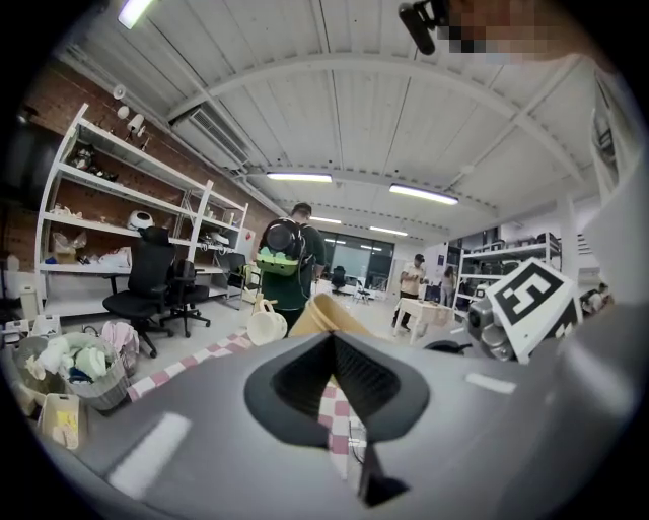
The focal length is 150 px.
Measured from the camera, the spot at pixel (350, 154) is 206.4cm away.
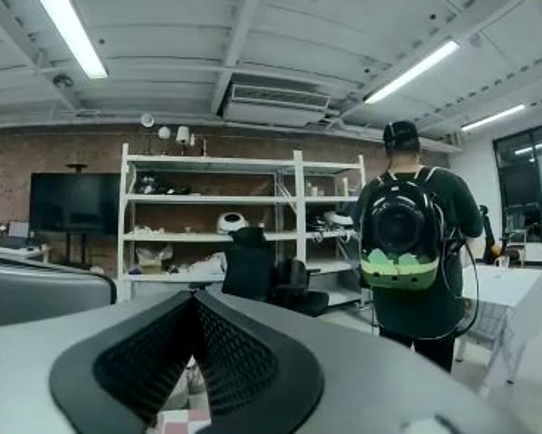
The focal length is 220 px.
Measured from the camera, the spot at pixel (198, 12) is 124.9cm away.
